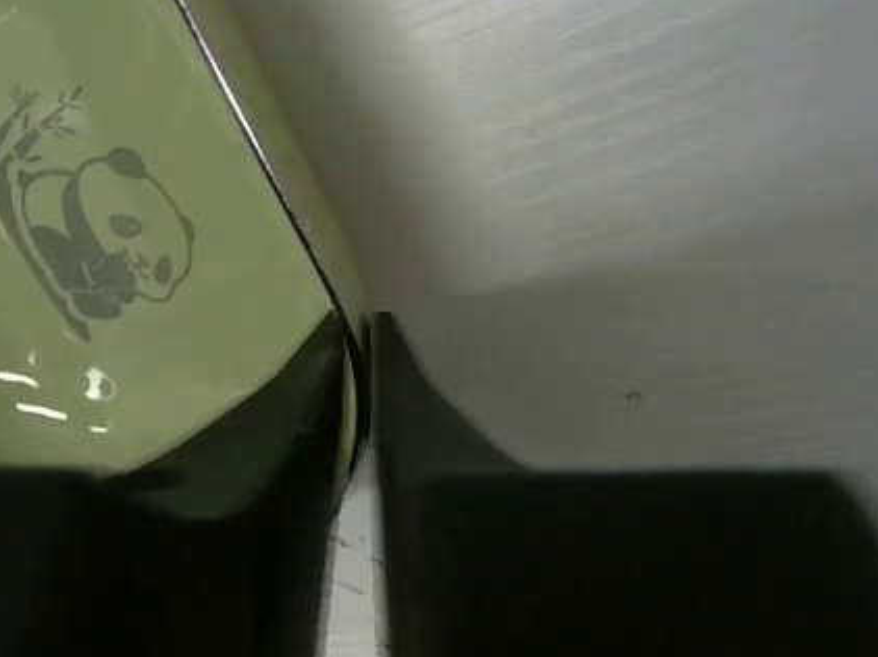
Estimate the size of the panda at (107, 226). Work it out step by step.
Actual size ~ 3.2 cm
Edge pixels: (86, 160), (132, 300)
Size in the image = sqrt((132 - 86)**2 + (300 - 160)**2) = 147 px
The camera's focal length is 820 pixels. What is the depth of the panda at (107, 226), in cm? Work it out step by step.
Distance from the camera = focal length * actual size / size in the image = 820 * 3.2 / 147 = 17.9 cm
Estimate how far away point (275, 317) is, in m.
0.169
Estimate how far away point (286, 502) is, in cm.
6.7
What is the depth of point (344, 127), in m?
0.151
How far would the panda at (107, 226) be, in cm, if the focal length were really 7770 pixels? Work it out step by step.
Distance from the camera = focal length * actual size / size in the image = 7770 * 3.2 / 147 = 169.1 cm
